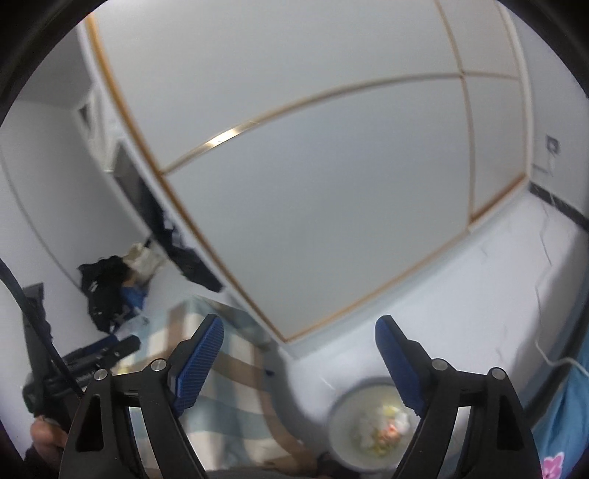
closer one? the spot at <292, 433> / the spot at <431, 86>
the spot at <431, 86>
Compute the depth of the spot at <225, 424> in camera coordinates.
roughly 0.272 m
So how far away from us is the spot at <311, 327> in this picture?
roughly 0.655 m
distance from camera to the spot at <466, 214>?
roughly 0.638 m
What is the depth value of the spot at <243, 172>?
roughly 0.359 m
how far is it the spot at <225, 424> to the spot at <466, 214>
roughly 0.892 m
Find the distance between the spot at <414, 122> and the camera.
roughly 0.397 m
